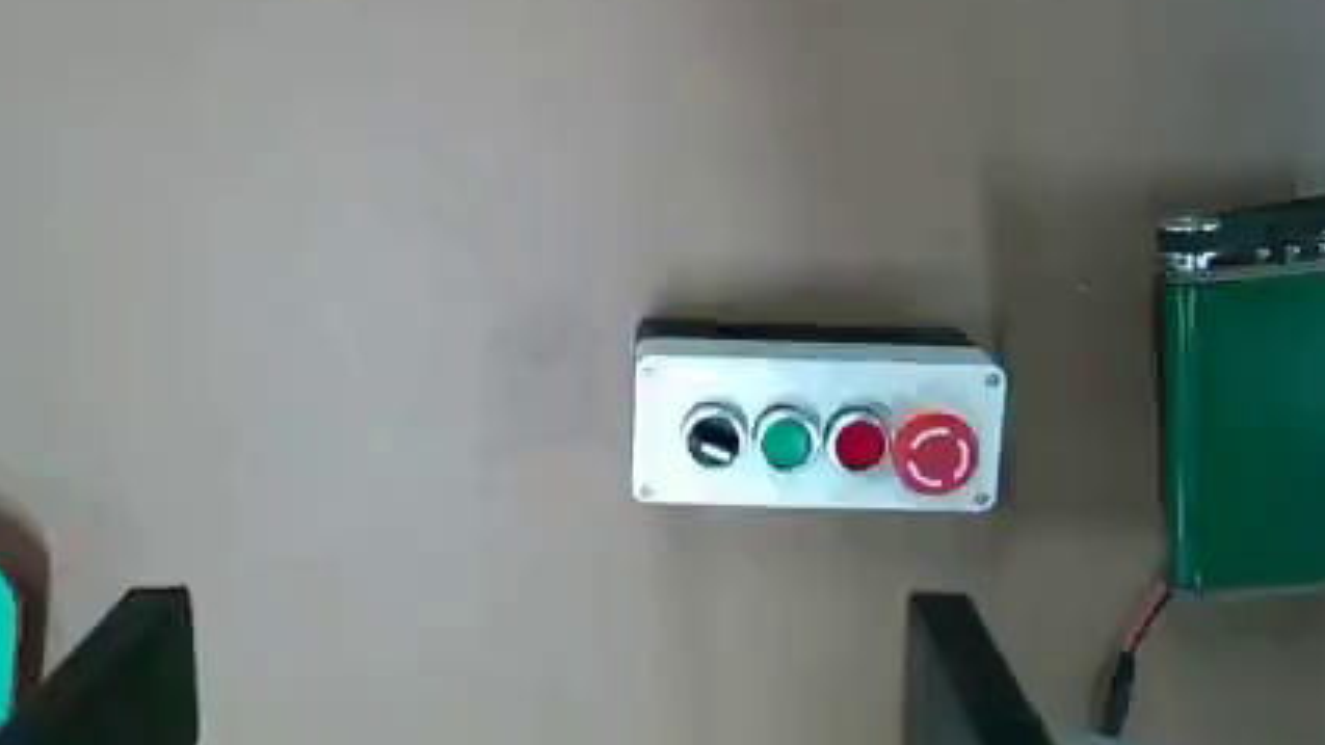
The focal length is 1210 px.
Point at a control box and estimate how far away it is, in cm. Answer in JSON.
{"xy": [821, 425], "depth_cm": 55.3}
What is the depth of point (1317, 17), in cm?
59.7
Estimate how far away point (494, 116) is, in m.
0.60
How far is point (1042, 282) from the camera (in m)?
0.62
